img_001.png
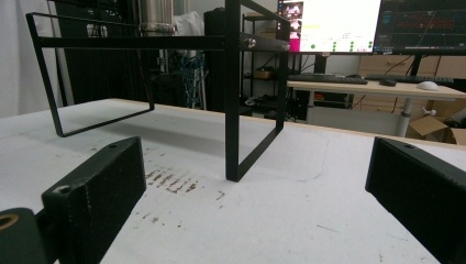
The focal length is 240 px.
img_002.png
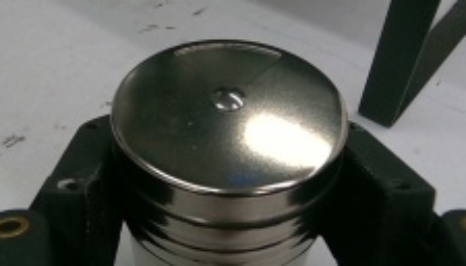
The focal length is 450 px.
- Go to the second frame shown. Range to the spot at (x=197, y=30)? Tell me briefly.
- About 0.239 m from the camera.
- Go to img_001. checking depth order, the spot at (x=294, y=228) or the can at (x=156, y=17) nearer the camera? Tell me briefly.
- The spot at (x=294, y=228), I think.
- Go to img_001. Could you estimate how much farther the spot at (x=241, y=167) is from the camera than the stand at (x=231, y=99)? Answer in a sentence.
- The spot at (x=241, y=167) is farther by 0.053 m.
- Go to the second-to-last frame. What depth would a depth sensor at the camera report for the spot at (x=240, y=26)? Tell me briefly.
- About 0.208 m.
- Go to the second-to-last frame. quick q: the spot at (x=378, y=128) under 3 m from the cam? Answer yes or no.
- Yes.
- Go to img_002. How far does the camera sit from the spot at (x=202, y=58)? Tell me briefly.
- 0.076 m from the camera.
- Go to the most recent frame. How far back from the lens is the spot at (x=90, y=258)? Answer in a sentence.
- I'd estimate 0.067 m.
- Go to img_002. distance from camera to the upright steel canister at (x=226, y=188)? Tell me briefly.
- Roughly 0.057 m.
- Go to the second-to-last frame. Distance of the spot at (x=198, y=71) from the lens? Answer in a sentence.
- The camera is 2.375 m from the spot at (x=198, y=71).
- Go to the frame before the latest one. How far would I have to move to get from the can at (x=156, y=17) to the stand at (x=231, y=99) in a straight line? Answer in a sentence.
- I get 0.141 m.
